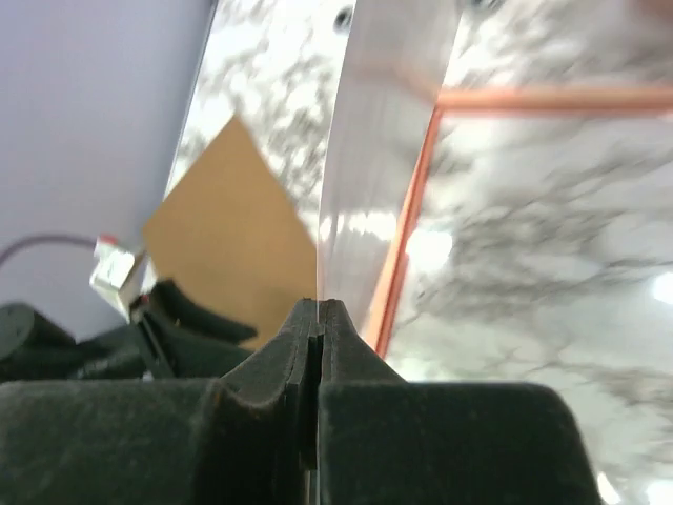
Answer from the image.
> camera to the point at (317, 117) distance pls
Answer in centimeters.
58.9 cm
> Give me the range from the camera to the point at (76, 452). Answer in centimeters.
3.0 cm
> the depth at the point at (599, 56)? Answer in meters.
0.404 m
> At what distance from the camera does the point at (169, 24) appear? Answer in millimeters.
760 mm
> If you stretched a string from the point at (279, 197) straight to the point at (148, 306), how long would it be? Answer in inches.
10.5 in
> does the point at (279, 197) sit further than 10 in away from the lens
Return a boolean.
true
